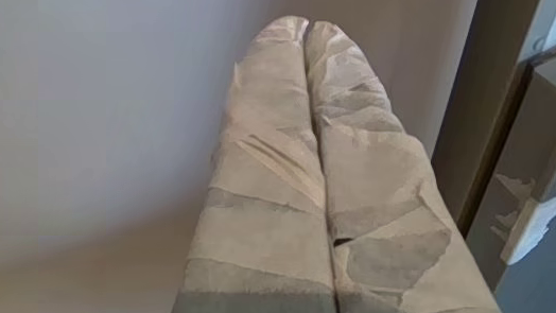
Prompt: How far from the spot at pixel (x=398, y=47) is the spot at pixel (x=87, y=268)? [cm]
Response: 27.0 cm.

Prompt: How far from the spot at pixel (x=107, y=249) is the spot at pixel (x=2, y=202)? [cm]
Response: 10.6 cm.

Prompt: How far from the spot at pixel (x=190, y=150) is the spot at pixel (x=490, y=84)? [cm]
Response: 27.4 cm.

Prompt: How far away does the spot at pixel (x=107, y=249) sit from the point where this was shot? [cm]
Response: 49.6 cm.

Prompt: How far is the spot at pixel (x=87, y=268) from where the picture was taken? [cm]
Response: 50.2 cm.

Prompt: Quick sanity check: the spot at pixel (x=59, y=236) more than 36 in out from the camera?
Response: No.

